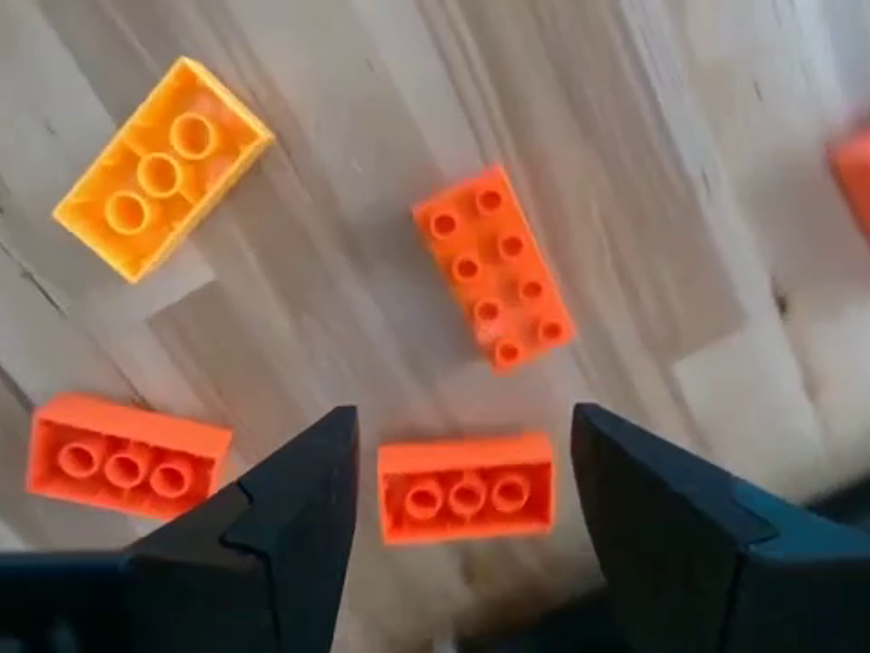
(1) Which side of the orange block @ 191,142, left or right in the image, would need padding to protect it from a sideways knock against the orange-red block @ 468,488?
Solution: right
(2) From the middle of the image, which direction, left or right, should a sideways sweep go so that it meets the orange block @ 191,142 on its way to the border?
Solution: left
